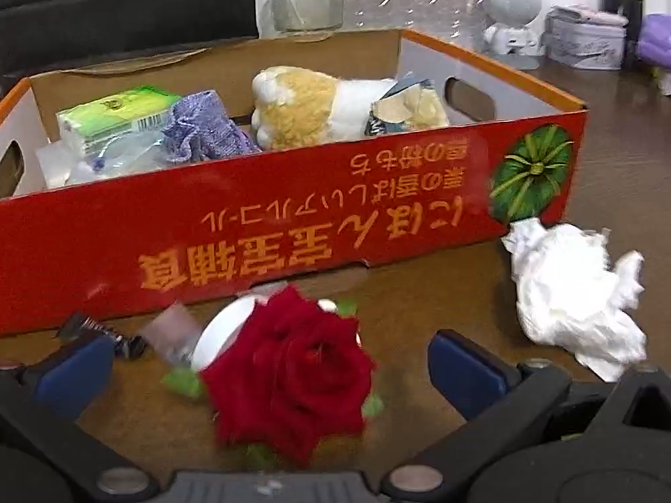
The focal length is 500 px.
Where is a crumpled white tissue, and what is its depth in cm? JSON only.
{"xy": [574, 291], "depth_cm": 17.7}
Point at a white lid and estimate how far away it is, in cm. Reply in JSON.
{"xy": [223, 333], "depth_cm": 16.0}
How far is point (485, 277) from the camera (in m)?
0.231
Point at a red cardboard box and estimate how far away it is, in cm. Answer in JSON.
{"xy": [274, 224], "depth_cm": 21.4}
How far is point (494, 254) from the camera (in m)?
0.245
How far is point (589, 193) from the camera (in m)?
0.297
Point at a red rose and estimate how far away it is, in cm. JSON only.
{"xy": [290, 376], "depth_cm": 15.0}
